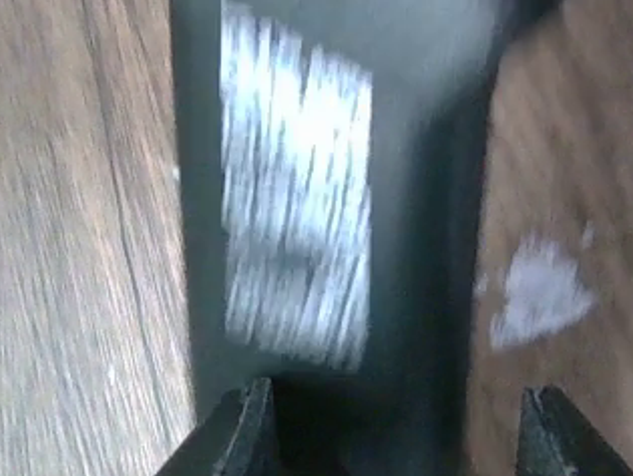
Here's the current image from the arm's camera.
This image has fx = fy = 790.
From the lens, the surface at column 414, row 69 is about 7.0 cm away.
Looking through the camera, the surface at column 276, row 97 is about 8.2 cm away.
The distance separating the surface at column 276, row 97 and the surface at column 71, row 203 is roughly 11.1 cm.
